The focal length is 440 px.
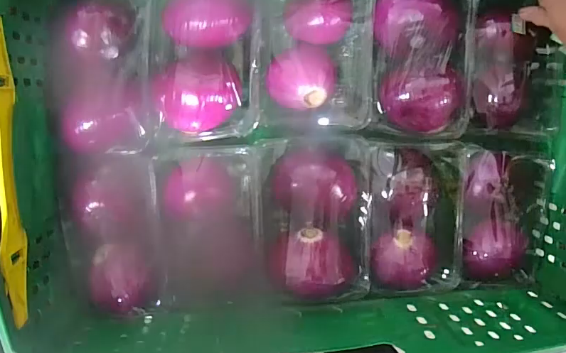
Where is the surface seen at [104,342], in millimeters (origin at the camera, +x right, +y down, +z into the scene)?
(-203, 164, 423)

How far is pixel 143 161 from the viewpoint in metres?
0.443

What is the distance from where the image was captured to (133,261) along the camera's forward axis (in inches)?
17.85

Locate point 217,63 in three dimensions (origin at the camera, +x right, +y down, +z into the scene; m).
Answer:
(-0.067, -0.110, 0.417)

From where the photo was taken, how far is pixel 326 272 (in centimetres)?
46.1

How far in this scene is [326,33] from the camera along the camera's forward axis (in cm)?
42.8

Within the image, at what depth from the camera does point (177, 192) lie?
46.2 centimetres

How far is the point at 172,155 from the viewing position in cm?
45.5

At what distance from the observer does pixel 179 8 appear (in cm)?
40.3

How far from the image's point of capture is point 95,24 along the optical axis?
1.297 ft

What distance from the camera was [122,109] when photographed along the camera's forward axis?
1.385 feet
